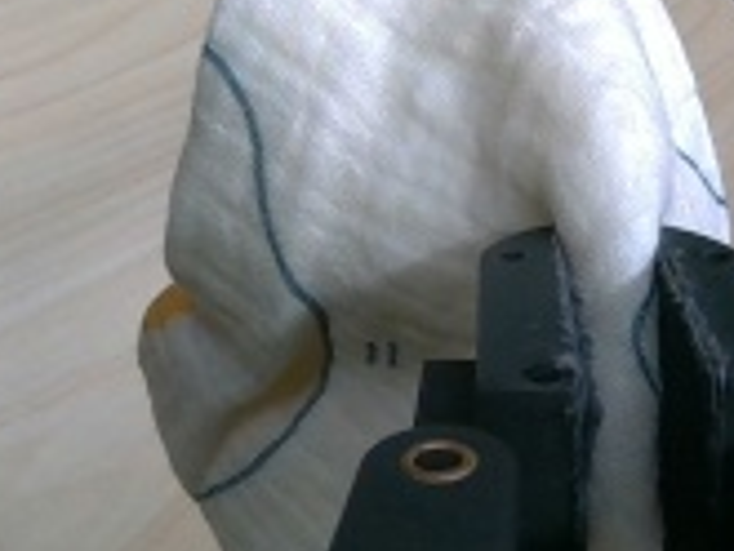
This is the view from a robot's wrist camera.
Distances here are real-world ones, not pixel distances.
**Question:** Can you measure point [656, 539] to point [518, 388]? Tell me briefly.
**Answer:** About 2.6 centimetres, straight-line.

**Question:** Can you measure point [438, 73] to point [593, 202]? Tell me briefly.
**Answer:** About 2.8 centimetres, straight-line.

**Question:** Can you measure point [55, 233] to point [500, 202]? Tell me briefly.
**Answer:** About 22.1 centimetres, straight-line.

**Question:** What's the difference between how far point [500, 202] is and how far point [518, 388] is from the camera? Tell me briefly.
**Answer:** About 3.4 centimetres.

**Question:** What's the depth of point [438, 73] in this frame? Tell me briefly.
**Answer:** 11.3 centimetres.

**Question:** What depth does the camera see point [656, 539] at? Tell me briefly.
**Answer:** Looks like 9.0 centimetres.

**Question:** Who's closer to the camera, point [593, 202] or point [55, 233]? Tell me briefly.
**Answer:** Going with point [593, 202].

